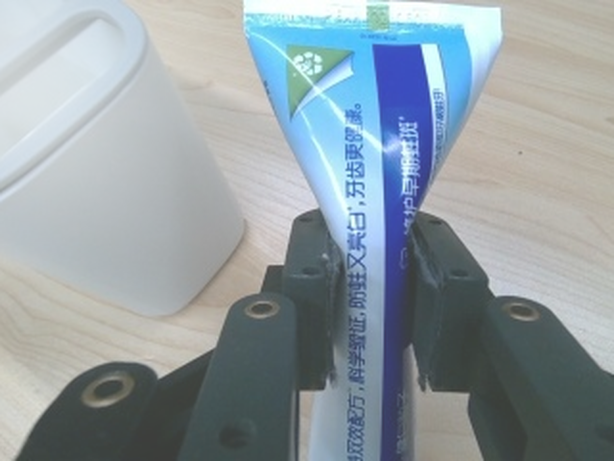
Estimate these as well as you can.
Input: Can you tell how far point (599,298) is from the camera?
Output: 17.2 cm
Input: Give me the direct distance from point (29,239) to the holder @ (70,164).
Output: 2.5 cm
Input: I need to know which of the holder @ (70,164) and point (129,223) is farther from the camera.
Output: Point (129,223)
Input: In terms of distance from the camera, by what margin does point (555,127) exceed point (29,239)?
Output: 9.8 cm
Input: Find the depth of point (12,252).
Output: 11.8 cm
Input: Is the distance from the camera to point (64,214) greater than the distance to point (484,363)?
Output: Yep
